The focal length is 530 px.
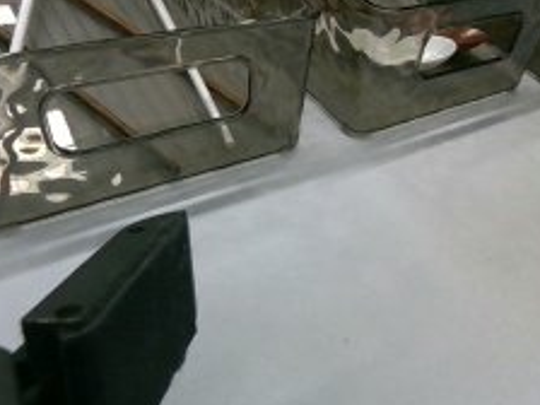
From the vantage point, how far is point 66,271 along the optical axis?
217mm

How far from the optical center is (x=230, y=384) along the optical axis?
0.187 metres

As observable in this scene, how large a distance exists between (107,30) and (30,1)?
44mm

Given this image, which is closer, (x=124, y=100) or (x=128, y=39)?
(x=128, y=39)

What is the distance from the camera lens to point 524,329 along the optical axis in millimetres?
208

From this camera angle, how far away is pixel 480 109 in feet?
1.076

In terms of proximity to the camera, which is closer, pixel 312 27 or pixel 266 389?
pixel 266 389

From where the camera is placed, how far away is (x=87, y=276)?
77 mm

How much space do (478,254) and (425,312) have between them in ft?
0.155

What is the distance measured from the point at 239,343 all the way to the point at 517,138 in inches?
8.58

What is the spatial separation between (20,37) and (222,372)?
9.02 inches

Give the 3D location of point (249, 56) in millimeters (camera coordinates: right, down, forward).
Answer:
(-8, -62, 226)

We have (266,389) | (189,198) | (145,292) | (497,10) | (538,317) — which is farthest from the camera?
(497,10)

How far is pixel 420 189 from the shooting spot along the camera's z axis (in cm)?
26.7

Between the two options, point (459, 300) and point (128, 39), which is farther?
point (459, 300)

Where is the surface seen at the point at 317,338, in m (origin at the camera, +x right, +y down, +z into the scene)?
(0.019, 0.053, 0.202)

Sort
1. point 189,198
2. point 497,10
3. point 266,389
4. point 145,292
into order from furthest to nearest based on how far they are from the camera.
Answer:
point 497,10 > point 189,198 > point 266,389 > point 145,292

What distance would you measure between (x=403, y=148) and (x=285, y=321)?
13.5cm

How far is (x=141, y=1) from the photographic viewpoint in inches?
15.18

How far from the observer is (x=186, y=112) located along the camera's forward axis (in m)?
0.294

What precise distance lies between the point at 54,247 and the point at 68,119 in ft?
0.273

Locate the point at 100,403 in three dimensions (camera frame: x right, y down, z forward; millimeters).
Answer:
(-20, 25, 67)

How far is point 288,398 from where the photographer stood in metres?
0.184
